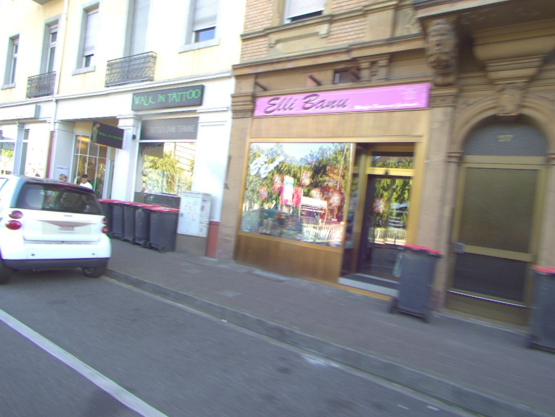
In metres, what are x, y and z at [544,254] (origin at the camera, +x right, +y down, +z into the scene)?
(3.92, 0.65, 4.81)

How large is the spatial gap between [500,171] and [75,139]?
14.6 meters

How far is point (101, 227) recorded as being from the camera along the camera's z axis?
19.8 ft

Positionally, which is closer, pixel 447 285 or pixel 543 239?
pixel 543 239

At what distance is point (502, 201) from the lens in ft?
17.9

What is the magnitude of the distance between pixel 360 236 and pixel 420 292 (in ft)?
7.41

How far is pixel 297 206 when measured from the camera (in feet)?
23.8

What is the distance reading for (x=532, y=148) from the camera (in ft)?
17.2

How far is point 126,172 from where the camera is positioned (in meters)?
10.9

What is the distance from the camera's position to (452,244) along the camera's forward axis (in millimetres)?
5800

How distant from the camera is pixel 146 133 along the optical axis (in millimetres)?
10935

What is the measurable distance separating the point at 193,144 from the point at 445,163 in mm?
6539

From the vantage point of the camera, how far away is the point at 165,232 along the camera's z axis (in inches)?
338

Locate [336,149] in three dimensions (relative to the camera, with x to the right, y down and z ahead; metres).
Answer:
(1.29, -1.23, 7.43)

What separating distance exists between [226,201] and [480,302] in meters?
5.68

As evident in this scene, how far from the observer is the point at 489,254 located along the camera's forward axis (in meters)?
5.45

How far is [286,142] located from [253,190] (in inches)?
60.2

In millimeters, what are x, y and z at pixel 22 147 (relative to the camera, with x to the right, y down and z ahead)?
(-11142, -2529, 15732)

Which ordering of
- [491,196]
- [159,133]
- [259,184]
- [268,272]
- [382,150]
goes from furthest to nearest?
1. [159,133]
2. [259,184]
3. [268,272]
4. [382,150]
5. [491,196]

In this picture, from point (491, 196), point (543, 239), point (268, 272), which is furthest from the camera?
point (268, 272)

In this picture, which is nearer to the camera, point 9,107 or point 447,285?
point 447,285

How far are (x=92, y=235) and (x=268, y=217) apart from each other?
4196 millimetres

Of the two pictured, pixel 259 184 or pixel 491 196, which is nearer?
pixel 491 196
